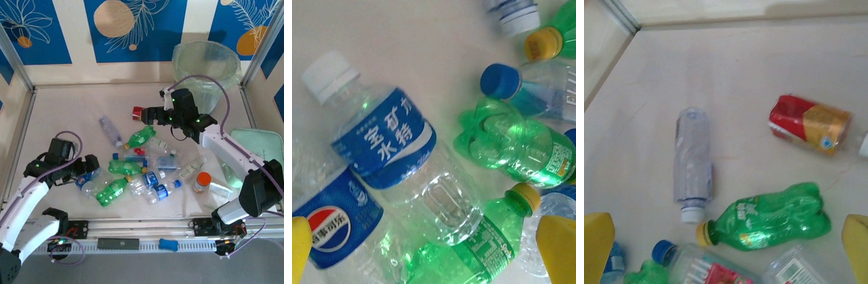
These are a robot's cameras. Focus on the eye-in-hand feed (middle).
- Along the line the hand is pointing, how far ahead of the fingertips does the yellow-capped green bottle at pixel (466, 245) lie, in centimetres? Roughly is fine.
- Close to 6 cm.
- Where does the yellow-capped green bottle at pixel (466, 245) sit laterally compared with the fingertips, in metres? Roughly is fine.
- Maybe 0.04 m right.
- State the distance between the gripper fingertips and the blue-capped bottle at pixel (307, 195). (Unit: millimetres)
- About 83 mm from the blue-capped bottle at pixel (307, 195).
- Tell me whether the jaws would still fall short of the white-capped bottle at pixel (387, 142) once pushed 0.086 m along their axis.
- no
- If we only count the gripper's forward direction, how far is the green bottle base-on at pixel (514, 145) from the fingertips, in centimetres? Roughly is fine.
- 10 cm from the fingertips.
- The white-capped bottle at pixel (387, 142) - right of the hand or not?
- no
